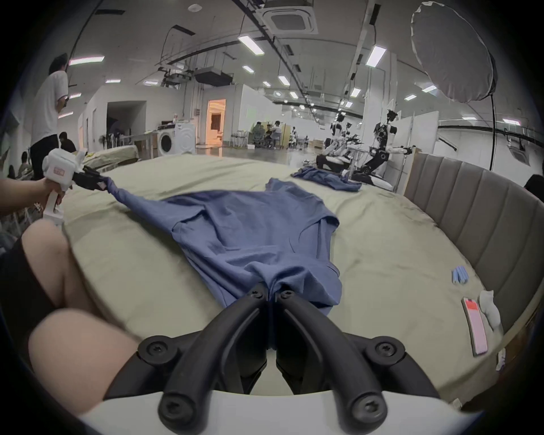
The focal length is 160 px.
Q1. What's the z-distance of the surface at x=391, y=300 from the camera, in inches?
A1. 7.7 in

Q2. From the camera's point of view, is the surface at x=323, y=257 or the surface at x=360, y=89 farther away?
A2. the surface at x=360, y=89

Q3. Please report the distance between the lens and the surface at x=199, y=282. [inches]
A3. 7.8 in

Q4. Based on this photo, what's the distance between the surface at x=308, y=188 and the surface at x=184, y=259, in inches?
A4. 21.5 in

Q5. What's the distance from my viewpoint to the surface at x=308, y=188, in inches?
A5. 25.7 in

